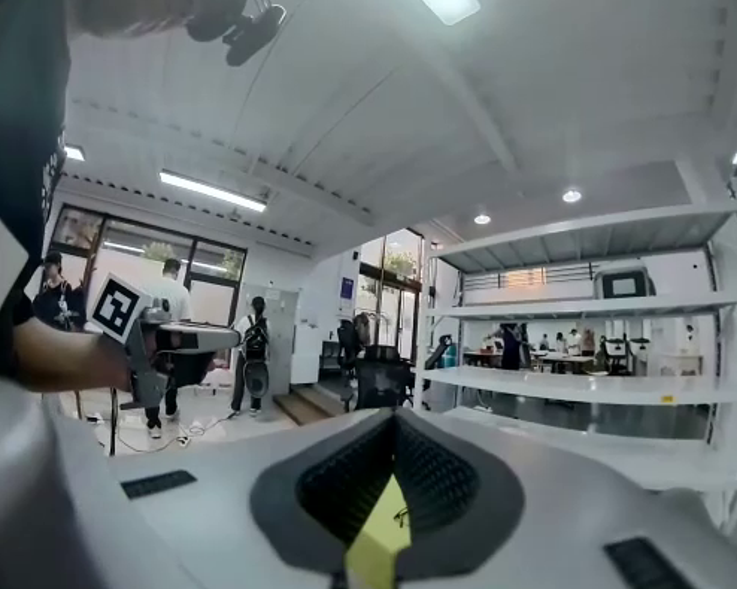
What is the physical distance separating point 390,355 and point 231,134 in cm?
269.9

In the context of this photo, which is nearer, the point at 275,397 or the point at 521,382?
the point at 521,382

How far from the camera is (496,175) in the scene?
179.0 centimetres

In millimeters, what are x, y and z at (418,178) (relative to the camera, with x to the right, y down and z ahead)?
(525, -1274, 2261)

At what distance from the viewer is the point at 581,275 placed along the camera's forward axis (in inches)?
177.91

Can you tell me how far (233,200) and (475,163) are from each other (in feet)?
8.693

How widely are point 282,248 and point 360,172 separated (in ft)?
8.660

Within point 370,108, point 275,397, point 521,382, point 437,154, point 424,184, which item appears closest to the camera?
point 521,382

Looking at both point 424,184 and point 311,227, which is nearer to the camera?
point 424,184

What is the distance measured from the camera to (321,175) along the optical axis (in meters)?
2.400

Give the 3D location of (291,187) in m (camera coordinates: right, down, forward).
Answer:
(-0.903, -1.237, 2.441)

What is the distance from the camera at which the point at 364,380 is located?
2082mm

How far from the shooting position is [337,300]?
509.3 centimetres

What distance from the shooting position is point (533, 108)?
3.688 ft

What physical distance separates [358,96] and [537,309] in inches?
73.97

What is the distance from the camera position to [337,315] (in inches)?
198.31

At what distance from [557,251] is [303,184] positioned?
263.2cm

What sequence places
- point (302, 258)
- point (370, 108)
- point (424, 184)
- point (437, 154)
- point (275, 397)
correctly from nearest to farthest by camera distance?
point (370, 108)
point (437, 154)
point (424, 184)
point (275, 397)
point (302, 258)

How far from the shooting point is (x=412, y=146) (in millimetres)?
1831

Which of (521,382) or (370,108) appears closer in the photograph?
(521,382)

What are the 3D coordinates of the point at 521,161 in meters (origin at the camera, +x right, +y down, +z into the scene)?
(1.340, -1.211, 1.585)

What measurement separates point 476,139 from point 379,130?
2.754 ft

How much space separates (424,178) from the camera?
2248mm
